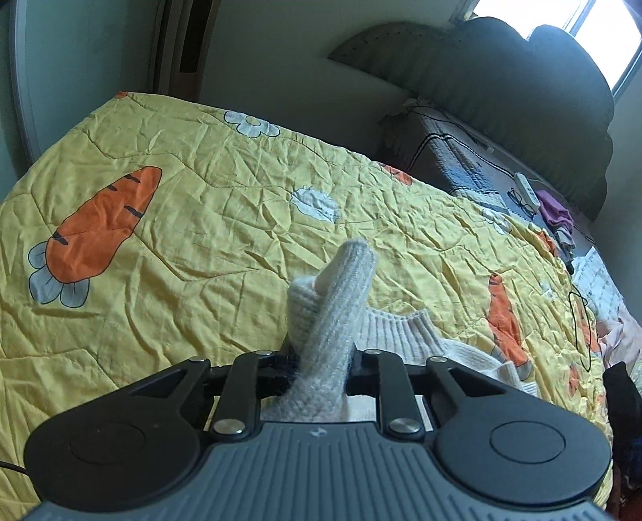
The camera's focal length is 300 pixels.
[request] Let me know the depth of the yellow carrot-print quilt at [201, 192]. Report lengths in centimeters.
[reply] 35.4 centimetres
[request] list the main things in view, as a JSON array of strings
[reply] ["bed", "bedspread", "headboard", "knitted fabric item", "gripper", "cables", "window", "wall"]
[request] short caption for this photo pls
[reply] Robot gripper holding knitwear over a bed
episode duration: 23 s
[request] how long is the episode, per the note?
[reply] The episode is 23 s long.
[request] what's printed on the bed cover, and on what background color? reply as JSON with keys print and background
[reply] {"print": ["carrots", "flowers"], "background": "yellow"}
[request] Give me the direct distance from the yellow carrot-print quilt at [201, 192] to the surface at [426, 94]. Report lengths in centimeters.
[reply] 117.2 centimetres
[request] From the camera, how far is the surface at [425, 87] (centimeters)?
[reply] 107.0 centimetres
